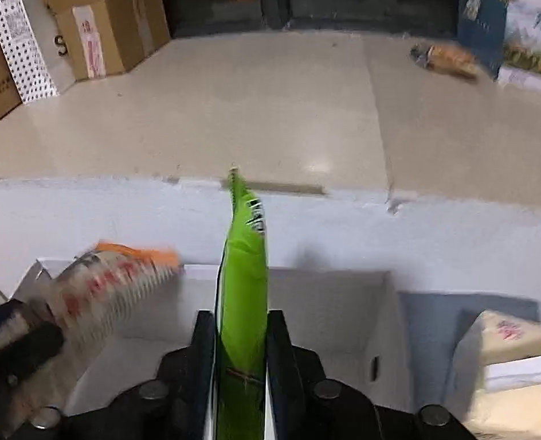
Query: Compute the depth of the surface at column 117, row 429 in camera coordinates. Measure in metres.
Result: 0.057
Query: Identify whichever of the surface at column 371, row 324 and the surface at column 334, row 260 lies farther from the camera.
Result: surface at column 334, row 260
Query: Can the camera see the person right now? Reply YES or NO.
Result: NO
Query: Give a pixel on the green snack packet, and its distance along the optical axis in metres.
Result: column 243, row 323, 0.105 m
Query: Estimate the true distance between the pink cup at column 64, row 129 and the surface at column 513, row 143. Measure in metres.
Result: No pink cup in this image
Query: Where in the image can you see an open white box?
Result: column 380, row 323
